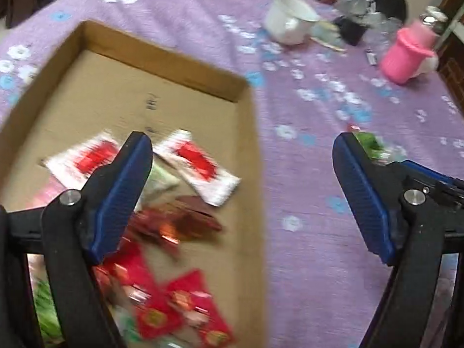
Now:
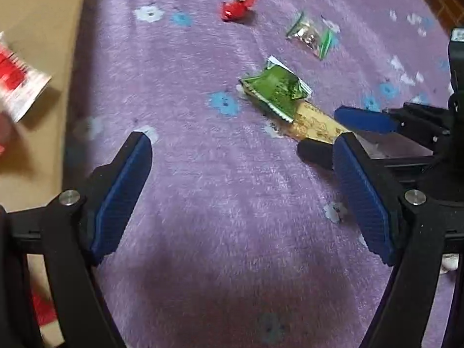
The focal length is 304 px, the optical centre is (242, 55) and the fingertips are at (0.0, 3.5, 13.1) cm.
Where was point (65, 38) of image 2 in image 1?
[232, 143]
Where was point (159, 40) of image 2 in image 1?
[295, 155]
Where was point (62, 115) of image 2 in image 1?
[249, 207]
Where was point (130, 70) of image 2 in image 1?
[278, 175]
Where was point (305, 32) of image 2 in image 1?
[385, 156]
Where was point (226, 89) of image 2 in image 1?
[339, 195]
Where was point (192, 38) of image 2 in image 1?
[316, 155]
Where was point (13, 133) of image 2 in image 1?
[209, 214]
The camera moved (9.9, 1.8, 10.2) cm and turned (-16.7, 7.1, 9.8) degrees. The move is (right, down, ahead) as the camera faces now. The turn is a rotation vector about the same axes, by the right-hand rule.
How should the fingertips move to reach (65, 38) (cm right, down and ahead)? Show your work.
Match in image 1: (232, 143)
Lens distortion: too large to triangulate
Estimated depth: about 21.2 cm
Right of the camera: about -14.1 cm
Down from the camera: about -1.4 cm
Offset = (right, down, depth) - fingertips = (-14.1, -1.4, 21.2) - (0.0, 3.5, 13.1) = (-14.1, -4.9, 8.1) cm
Between the fingers? no
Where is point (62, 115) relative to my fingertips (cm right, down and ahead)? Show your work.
Match in image 1: (249, 207)
Lens distortion: too large to triangulate
Estimated depth: about 14.5 cm
Right of the camera: about -10.0 cm
Down from the camera: about 3.3 cm
Offset = (right, down, depth) - fingertips = (-10.0, 3.3, 14.5) - (0.0, 3.5, 13.1) = (-10.0, -0.2, 1.4) cm
Between the fingers? no
